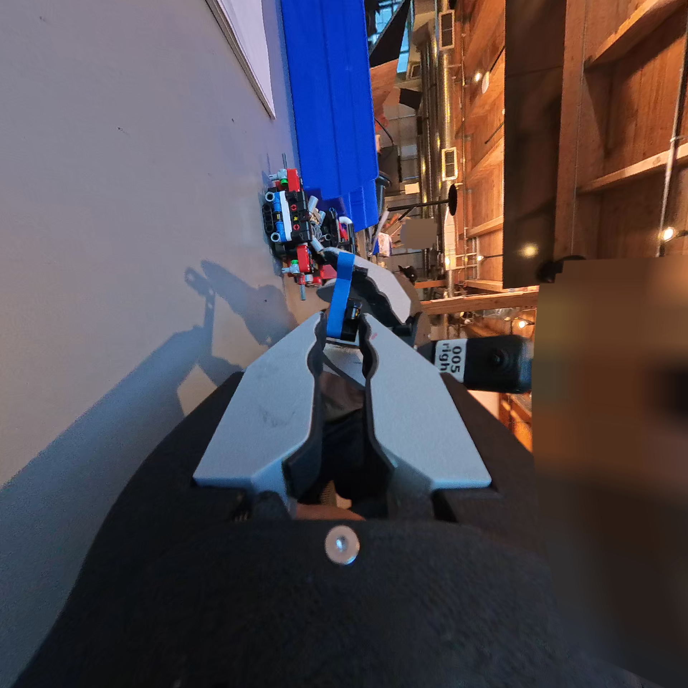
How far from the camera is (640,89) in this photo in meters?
2.84

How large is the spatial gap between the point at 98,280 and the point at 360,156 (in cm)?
36.6

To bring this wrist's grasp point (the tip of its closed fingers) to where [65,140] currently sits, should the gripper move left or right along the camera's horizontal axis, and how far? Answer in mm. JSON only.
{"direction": "left", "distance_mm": 81}

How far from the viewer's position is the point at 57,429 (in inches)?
3.01

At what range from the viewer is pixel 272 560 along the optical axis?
4.8cm

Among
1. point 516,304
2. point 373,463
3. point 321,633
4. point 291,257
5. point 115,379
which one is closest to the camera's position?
point 321,633

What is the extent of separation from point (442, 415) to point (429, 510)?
2.7 cm

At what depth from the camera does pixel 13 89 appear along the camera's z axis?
73 millimetres

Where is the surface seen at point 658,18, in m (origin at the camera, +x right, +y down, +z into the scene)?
(2.743, -2.840, 2.515)

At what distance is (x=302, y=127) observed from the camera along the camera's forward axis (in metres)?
0.38

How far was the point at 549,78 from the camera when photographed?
10.580 ft

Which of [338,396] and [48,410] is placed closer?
[48,410]

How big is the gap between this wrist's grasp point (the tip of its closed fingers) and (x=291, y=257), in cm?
14.1

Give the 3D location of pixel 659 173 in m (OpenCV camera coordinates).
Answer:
(2.978, -1.613, 2.728)

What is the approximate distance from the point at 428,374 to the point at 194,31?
0.22 metres

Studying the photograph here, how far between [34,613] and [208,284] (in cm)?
12.5

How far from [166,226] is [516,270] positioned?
4.40 metres

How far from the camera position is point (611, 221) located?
332.3cm

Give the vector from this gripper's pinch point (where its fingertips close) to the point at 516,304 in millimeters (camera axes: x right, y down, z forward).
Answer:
(2265, -511, 3645)

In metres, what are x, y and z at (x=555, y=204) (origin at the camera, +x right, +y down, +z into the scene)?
(2.574, -1.705, 3.518)

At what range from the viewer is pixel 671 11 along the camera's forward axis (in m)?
2.46

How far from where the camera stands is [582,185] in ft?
11.25

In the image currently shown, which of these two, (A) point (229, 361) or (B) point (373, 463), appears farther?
(A) point (229, 361)

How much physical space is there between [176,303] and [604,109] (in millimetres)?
5039

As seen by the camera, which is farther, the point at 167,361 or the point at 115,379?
the point at 167,361

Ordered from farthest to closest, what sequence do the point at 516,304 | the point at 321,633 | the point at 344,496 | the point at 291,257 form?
1. the point at 516,304
2. the point at 344,496
3. the point at 291,257
4. the point at 321,633

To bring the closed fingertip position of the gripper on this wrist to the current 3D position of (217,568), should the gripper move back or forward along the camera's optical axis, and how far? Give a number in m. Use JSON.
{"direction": "back", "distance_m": 0.105}
